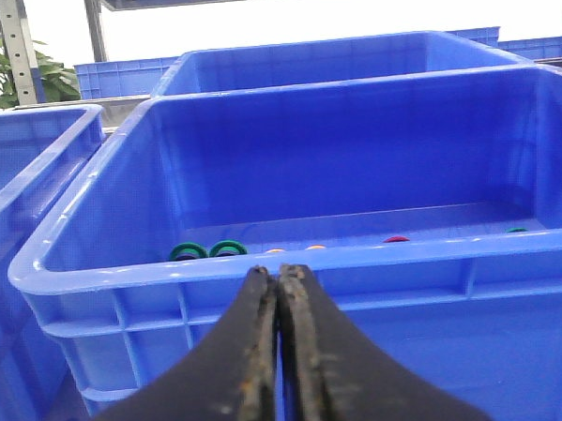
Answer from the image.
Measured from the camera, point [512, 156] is 52.2 centimeters away.
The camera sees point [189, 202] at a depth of 53.1 centimeters.
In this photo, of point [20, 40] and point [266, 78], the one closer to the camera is point [266, 78].
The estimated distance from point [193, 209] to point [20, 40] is 96.9 centimeters.
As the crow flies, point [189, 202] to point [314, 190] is 14.5 centimeters.
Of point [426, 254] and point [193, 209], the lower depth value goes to point [426, 254].
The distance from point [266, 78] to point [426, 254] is 64.2 centimeters.
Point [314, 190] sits 53.2 centimeters from the camera.
